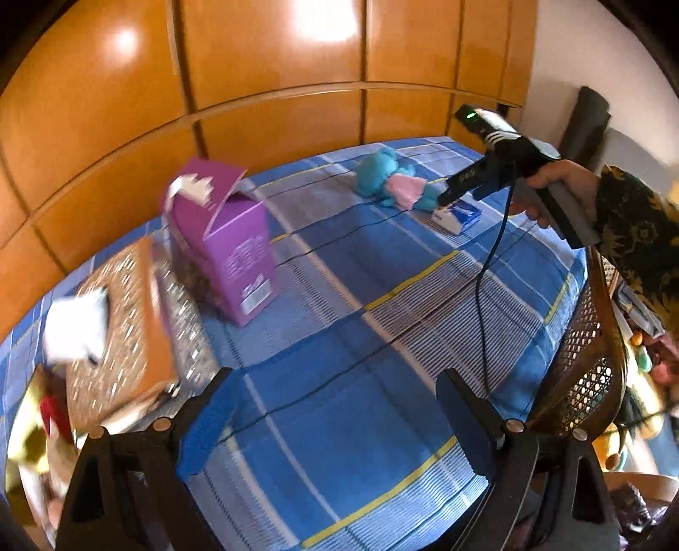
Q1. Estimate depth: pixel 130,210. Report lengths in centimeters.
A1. about 36cm

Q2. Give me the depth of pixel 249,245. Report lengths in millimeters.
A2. about 206mm

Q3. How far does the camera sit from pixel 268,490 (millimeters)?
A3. about 156mm

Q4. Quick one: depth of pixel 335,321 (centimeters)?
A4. about 26cm

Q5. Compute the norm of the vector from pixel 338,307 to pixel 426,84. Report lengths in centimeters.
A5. about 72cm

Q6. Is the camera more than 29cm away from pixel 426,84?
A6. yes

